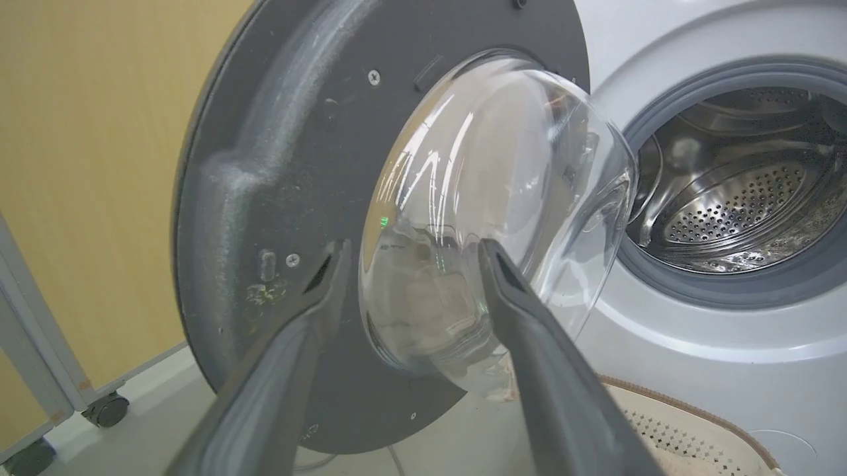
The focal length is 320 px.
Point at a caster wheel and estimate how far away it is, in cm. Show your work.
Location: (106, 410)
Endpoints: (92, 424), (122, 396)
Apparent span = √((122 − 92)² + (424 − 396)²) = 41 px
True span ≈ 7.2 cm
Depth = focal length × true span ÷ apparent span = 320 × 7.2 ÷ 41 = 56.2 cm
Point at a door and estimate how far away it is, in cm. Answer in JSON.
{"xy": [265, 166], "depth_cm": 15.7}
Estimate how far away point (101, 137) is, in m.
0.492
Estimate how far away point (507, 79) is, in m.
0.223
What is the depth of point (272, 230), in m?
0.166
